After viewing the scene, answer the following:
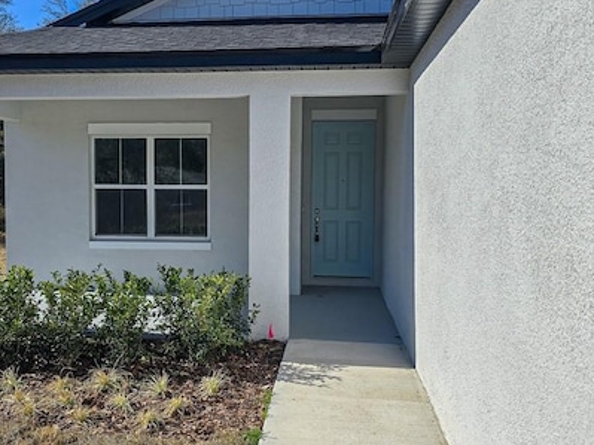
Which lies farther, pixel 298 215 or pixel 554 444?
pixel 298 215

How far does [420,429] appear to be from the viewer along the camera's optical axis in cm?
465

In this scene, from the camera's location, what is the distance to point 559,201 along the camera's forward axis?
94.0 inches

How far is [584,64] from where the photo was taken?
217 centimetres

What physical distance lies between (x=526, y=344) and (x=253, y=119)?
4.59 meters

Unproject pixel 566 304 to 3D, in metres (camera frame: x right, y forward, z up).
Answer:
(1.00, 2.30, -0.30)

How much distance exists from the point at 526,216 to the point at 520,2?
1.01m

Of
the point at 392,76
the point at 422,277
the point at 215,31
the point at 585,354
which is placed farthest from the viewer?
the point at 215,31

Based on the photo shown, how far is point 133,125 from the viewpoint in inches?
357

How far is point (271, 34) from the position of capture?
754 centimetres

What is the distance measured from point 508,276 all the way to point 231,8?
7846 millimetres

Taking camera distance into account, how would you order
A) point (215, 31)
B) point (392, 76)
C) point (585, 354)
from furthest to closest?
point (215, 31)
point (392, 76)
point (585, 354)

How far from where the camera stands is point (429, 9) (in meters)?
4.54

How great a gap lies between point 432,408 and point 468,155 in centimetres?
230

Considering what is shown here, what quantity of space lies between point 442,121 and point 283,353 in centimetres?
313

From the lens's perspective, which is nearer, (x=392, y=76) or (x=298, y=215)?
(x=392, y=76)

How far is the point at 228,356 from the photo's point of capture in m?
6.22

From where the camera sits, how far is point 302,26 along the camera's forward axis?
8.47 m

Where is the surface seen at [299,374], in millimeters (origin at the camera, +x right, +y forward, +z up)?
(20, 5795, -1489)

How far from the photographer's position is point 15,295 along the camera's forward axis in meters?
5.85

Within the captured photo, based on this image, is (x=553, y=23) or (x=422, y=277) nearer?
(x=553, y=23)

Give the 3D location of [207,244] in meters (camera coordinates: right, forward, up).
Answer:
(-1.43, 9.23, -0.36)

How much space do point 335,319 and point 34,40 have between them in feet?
18.1
